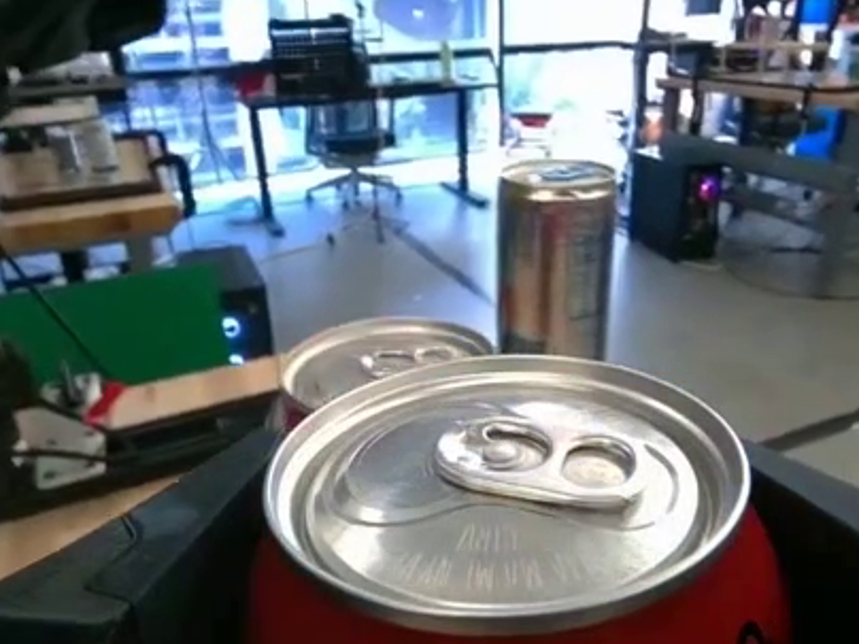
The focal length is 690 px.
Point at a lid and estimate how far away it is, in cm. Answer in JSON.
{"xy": [509, 489], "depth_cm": 7.7}
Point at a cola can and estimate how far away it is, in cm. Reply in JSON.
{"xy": [519, 581], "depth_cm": 6.8}
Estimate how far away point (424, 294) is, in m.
3.151
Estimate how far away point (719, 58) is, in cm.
332.6
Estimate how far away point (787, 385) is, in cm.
233.4
